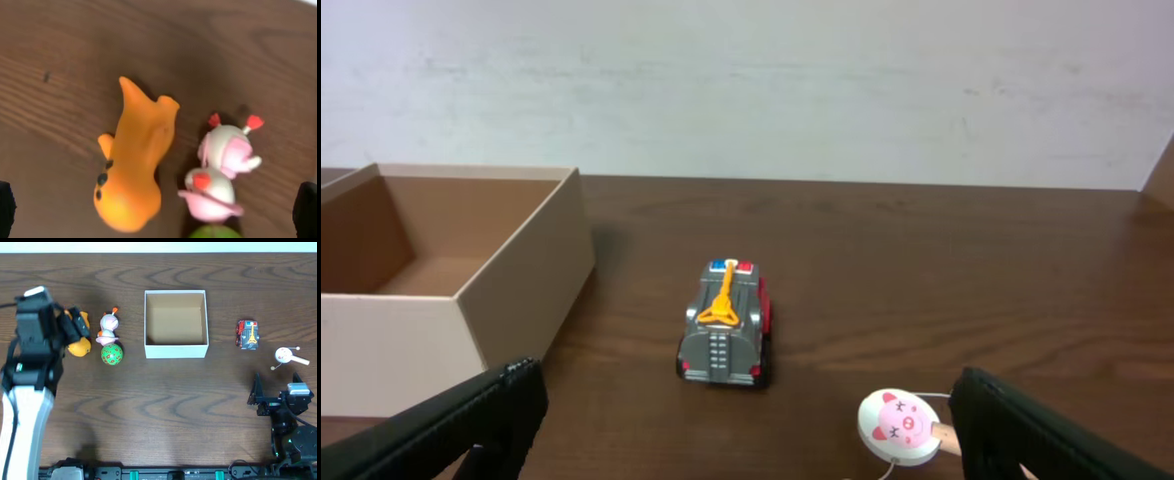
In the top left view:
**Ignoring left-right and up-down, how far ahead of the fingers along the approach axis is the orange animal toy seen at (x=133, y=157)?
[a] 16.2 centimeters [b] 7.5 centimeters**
[a] 16.2 centimeters

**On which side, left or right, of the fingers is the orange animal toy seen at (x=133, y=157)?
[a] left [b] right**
[a] left

